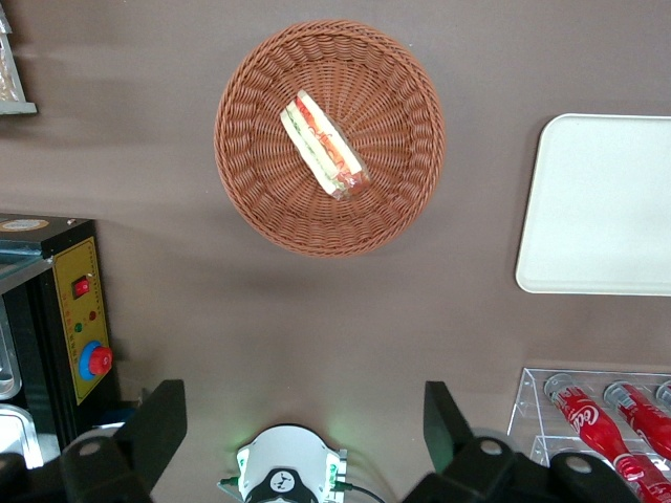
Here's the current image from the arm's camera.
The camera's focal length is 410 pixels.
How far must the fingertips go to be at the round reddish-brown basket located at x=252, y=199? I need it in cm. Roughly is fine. 42 centimeters
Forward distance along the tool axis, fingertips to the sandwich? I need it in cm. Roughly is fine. 34 centimeters
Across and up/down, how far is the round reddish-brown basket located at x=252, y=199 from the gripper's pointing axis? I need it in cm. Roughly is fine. 10 centimeters to the left, 6 centimeters up
